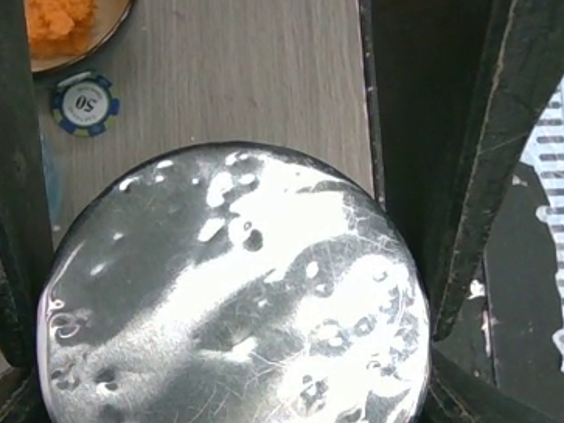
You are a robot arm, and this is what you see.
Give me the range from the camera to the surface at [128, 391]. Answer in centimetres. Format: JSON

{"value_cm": 8.7}

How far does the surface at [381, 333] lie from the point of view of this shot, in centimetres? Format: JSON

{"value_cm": 9.4}

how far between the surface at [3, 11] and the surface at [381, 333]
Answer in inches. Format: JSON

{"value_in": 2.8}

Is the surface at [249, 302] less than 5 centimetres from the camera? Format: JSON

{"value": false}

